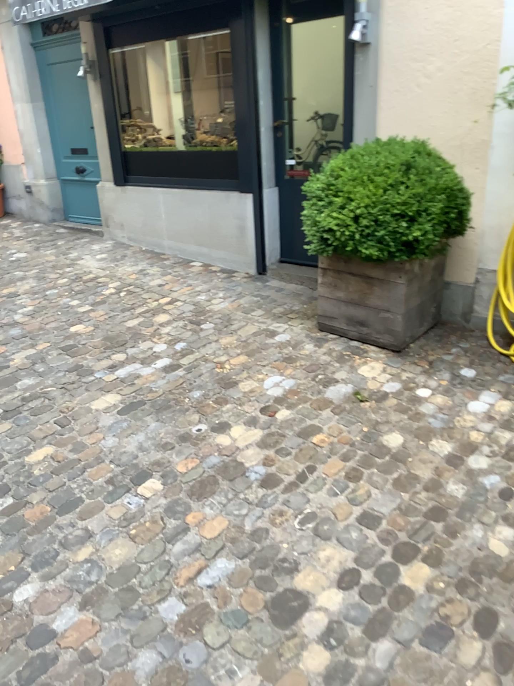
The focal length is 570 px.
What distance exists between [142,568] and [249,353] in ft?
5.32

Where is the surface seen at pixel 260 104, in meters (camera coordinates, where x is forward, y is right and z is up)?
(4.29, 0.03, 1.75)

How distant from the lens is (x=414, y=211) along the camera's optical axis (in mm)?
2951

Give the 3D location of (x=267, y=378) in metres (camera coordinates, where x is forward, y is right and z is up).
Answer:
(3.06, 0.06, -0.23)

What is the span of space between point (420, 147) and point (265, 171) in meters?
1.58

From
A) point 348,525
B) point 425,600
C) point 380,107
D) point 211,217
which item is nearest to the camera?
point 425,600

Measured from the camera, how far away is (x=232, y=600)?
177 cm

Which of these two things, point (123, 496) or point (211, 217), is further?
point (211, 217)

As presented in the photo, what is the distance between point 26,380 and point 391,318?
6.75 feet

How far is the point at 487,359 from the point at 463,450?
973mm

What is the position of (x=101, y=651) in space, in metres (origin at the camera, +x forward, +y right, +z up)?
(1.60, -0.44, -0.89)

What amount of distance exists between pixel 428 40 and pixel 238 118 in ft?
5.12

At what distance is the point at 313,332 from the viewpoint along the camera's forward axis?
3570mm

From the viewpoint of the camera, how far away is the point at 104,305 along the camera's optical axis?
4094mm

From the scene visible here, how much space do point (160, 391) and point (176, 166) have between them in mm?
2684

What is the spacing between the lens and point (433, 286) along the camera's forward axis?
3.51m

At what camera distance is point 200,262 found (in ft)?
16.2

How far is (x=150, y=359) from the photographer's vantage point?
3.30 m

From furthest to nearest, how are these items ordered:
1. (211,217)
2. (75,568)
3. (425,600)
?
(211,217), (75,568), (425,600)

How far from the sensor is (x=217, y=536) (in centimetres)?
201

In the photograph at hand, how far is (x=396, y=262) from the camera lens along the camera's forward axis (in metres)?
3.11

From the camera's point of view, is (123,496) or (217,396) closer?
(123,496)

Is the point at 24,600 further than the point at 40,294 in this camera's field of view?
No
